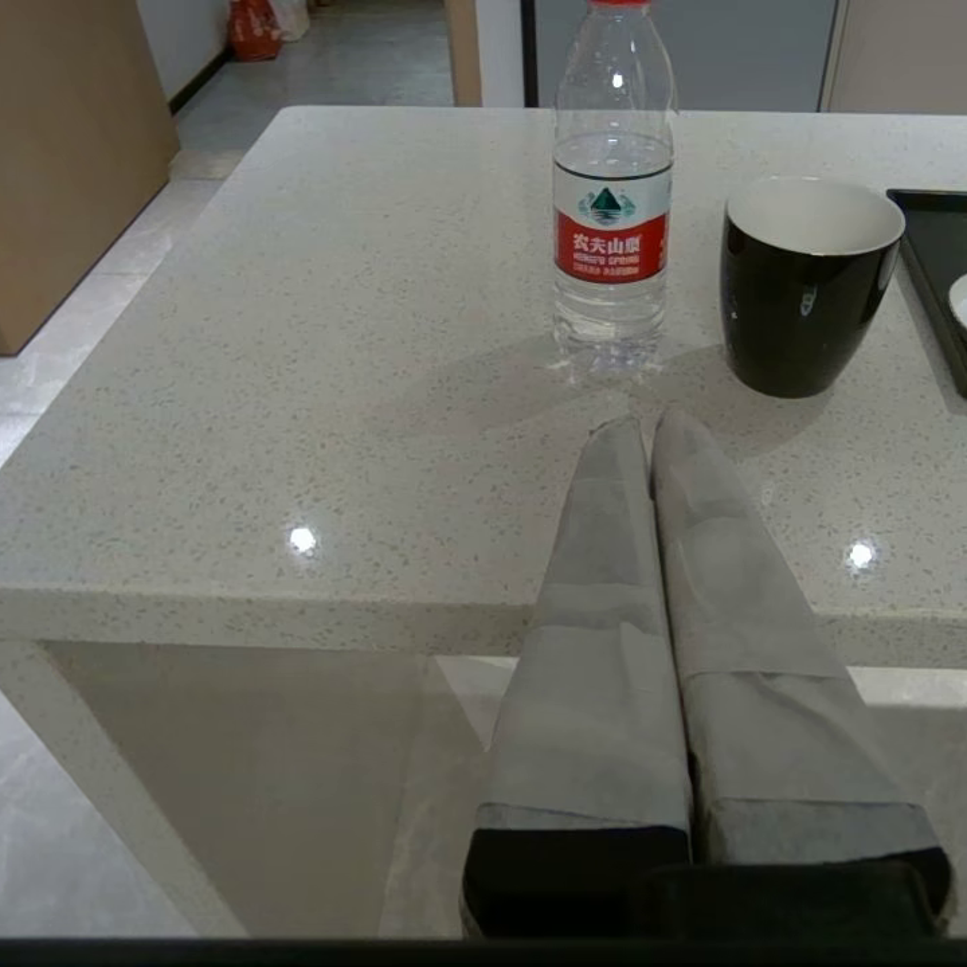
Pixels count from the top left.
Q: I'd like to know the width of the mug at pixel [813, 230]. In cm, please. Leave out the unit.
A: 8.1
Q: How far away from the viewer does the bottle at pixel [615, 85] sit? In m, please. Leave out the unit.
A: 0.404
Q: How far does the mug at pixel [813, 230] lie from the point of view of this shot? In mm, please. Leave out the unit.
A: 482
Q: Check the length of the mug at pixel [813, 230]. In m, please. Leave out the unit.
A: 0.121
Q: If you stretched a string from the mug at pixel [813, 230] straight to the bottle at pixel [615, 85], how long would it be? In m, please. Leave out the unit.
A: 0.145
